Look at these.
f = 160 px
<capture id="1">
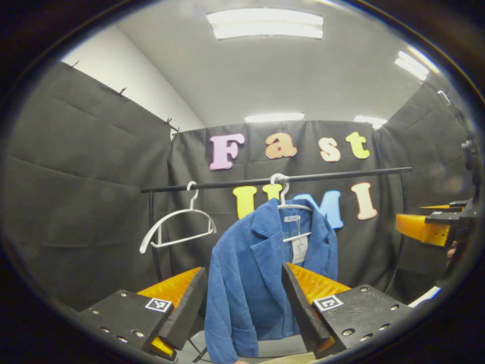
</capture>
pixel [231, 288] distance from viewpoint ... 30.3 cm
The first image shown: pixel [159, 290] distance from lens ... 8.2 cm
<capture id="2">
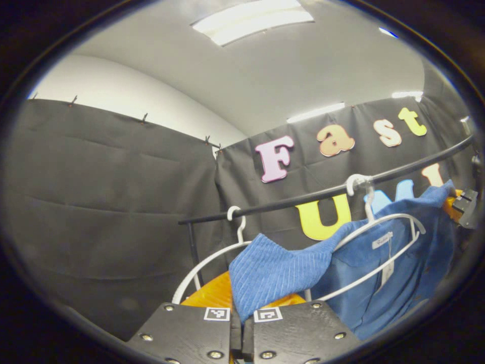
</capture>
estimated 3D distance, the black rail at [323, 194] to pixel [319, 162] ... 80.6 cm
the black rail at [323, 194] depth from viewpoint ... 28.1 cm
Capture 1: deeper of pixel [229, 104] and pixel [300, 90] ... Pixel [229, 104]
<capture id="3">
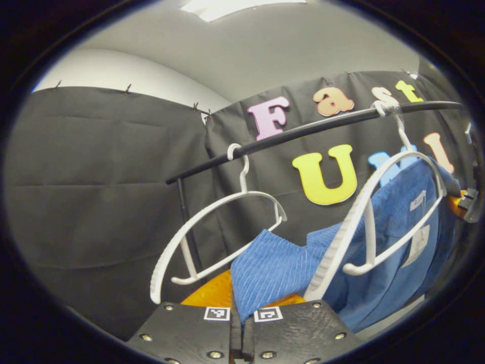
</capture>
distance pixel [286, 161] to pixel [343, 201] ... 41.1 cm
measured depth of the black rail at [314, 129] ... 21.2 cm
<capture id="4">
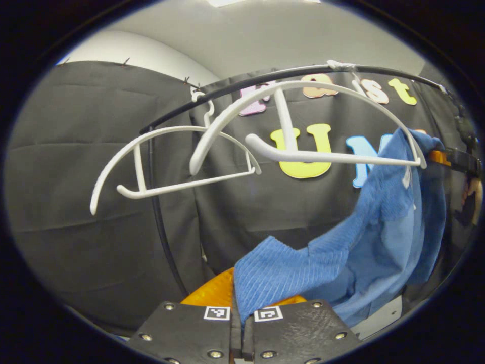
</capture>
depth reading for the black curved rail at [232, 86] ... 25.4 cm
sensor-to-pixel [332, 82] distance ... 75.8 cm
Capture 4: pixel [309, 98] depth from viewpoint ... 83.7 cm
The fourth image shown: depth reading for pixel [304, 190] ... 76.1 cm
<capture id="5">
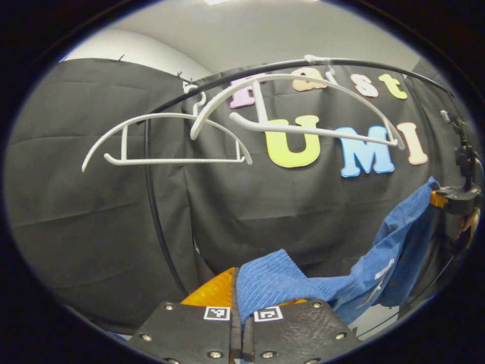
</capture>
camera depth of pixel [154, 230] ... 81.8 cm
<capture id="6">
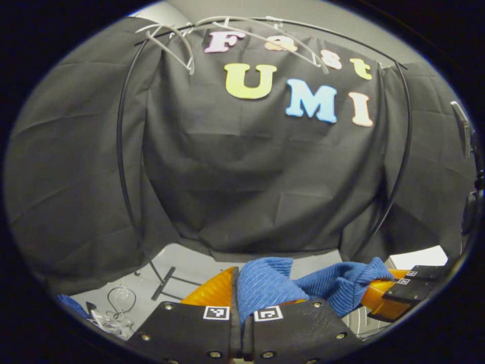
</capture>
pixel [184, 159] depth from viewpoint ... 95.7 cm
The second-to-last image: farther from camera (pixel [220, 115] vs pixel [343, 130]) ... Pixel [220, 115]
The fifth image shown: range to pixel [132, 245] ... 68.5 cm
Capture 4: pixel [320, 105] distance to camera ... 80.8 cm
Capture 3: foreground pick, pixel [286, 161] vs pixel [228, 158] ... Pixel [228, 158]
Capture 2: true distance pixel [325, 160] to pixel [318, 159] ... 4.3 cm
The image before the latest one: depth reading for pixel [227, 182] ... 91.0 cm
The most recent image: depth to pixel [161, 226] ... 115.8 cm
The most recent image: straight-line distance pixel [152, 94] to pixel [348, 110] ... 133.7 cm
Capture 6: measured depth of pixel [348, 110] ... 80.2 cm
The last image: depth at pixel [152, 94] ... 84.3 cm
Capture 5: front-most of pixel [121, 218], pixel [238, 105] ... Pixel [121, 218]
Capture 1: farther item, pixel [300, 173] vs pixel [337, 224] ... Pixel [300, 173]
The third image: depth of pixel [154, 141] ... 88.2 cm
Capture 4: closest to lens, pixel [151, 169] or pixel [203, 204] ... Pixel [151, 169]
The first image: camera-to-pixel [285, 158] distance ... 124.5 cm
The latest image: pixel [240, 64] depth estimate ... 79.5 cm
